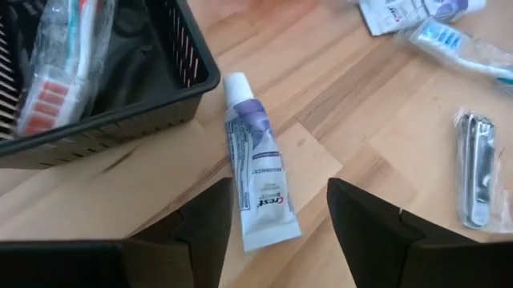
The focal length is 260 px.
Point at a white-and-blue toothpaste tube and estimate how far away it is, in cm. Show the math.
Location: (268, 215)
Endpoints: (230, 75), (273, 243)
Apparent span = √((273 - 230)² + (243 - 75)²) = 173 px
Real span ≈ 9.8 cm
Distance = focal length · real span / apparent span = 260 · 9.8 / 173 = 14.7 cm
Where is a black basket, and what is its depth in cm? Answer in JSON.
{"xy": [122, 122], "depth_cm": 11.0}
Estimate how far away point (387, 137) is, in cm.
17.6
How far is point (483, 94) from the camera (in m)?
0.20
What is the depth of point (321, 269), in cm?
14.0
